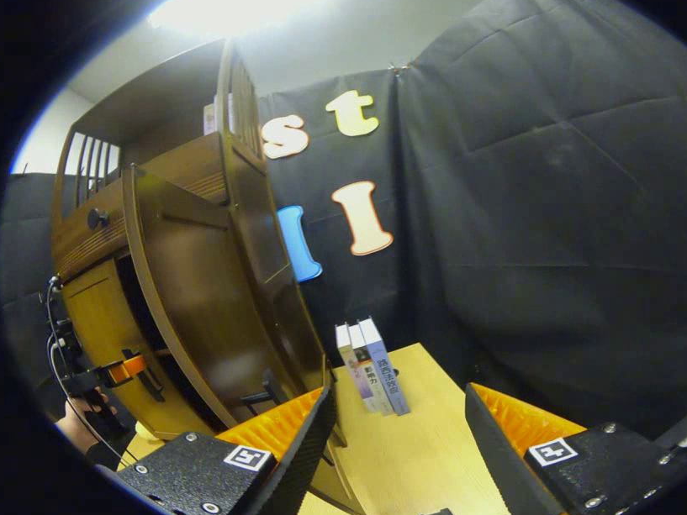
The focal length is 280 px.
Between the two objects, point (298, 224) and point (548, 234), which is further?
point (298, 224)

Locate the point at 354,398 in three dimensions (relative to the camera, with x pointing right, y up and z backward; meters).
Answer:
(0.013, -0.436, -0.642)

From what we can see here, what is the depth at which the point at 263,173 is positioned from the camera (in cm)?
70.5

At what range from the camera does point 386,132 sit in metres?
1.036

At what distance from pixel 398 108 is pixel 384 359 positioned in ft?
3.771

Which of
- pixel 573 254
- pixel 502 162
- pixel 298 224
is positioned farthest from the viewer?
pixel 298 224

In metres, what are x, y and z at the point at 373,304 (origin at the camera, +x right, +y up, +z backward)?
(0.117, -0.211, -1.039)

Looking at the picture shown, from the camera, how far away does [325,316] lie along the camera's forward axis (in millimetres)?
1034

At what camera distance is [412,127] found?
0.922 m

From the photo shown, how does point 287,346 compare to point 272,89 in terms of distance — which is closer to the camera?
point 287,346

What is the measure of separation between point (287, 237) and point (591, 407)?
1.104 metres

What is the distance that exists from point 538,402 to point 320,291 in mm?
876

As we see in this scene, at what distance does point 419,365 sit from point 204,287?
0.680 metres

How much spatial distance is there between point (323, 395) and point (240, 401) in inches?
3.70

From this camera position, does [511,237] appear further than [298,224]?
No

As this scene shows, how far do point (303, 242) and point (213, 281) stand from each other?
0.721 metres

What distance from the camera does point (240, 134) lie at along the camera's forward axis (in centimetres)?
51.0

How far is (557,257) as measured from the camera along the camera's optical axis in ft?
1.390

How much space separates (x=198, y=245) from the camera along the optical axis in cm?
24.2

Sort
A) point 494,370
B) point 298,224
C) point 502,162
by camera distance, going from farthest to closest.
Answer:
point 298,224
point 494,370
point 502,162

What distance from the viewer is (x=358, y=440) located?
0.468 m

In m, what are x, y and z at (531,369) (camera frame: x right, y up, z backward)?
(0.476, -0.333, -0.511)

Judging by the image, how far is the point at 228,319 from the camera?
255 millimetres
